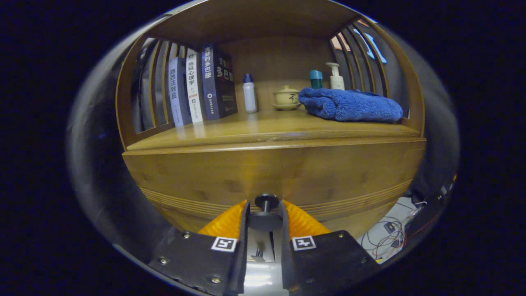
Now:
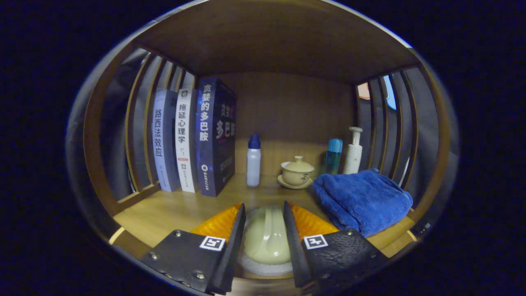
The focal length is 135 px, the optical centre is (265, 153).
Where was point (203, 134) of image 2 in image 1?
[207, 74]
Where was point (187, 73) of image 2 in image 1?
[189, 49]
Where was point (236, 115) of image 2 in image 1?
[232, 68]
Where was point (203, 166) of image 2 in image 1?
[208, 94]
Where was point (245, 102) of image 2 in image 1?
[239, 59]
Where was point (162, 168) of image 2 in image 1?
[177, 106]
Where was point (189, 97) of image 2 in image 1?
[195, 57]
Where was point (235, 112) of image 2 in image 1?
[231, 66]
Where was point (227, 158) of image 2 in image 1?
[229, 95]
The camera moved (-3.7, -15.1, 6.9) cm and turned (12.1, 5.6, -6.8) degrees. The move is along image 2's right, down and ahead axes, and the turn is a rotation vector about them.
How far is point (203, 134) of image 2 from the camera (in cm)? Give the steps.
Same point in image 1: (207, 74)
Lens distortion: too large to triangulate
Estimated depth ~ 22.7 cm
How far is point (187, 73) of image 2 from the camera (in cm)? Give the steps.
Same point in image 1: (189, 49)
Lens distortion: too large to triangulate
Estimated depth ~ 27.8 cm
